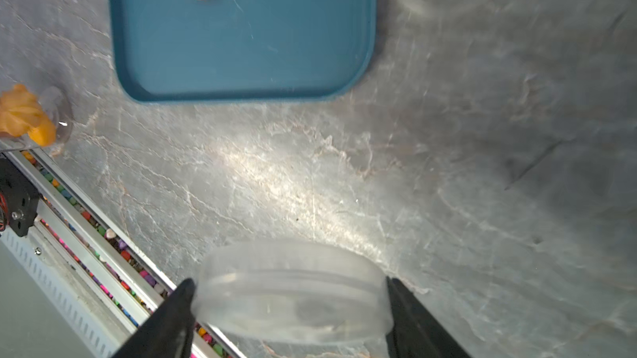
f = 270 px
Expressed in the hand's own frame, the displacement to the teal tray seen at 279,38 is 8 mm to the left, 68 mm up and 136 mm forward.
